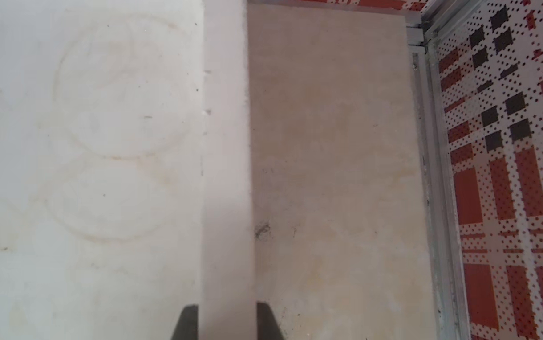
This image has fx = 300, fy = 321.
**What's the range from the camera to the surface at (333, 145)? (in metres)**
0.419 metres

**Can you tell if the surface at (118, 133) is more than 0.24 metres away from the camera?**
no

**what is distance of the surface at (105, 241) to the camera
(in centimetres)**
10.4 centimetres

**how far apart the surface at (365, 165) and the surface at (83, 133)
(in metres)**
0.366 metres

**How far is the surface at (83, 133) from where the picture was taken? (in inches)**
4.4 inches

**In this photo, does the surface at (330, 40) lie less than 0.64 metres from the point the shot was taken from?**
yes

